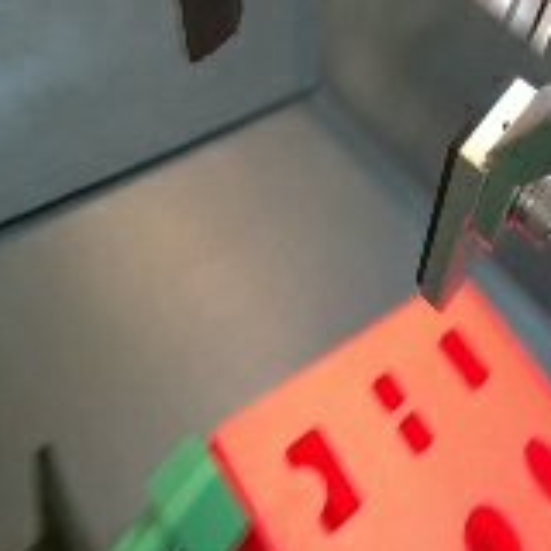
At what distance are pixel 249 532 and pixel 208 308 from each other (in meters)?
0.148

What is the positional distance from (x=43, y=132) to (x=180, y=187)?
0.112m

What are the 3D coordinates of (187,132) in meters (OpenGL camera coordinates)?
(-0.079, 0.097, -0.482)

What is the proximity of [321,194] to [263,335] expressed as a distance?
148 millimetres

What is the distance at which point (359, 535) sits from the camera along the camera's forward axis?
0.935 ft

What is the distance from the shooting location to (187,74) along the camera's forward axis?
1.585 feet

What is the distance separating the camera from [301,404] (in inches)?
12.49

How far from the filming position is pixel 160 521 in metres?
0.213

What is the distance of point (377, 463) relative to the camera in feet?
1.018

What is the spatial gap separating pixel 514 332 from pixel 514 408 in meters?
0.131

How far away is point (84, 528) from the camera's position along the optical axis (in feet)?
0.980

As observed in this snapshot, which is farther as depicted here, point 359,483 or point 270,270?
point 270,270

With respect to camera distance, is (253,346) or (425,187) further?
(425,187)

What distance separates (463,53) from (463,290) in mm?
194

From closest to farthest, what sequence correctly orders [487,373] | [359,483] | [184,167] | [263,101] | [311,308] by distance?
[359,483] < [487,373] < [311,308] < [184,167] < [263,101]

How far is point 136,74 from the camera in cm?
44.8

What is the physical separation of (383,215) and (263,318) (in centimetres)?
17.0

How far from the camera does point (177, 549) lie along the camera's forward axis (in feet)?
0.727

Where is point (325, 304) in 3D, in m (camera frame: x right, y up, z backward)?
(0.040, -0.017, -0.433)

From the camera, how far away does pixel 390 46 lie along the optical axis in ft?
1.778

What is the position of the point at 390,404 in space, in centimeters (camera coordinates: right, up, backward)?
(7.6, -6.3, -35.3)

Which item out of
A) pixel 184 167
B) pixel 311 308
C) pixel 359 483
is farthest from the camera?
pixel 184 167

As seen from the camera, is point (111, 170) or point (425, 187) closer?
point (111, 170)
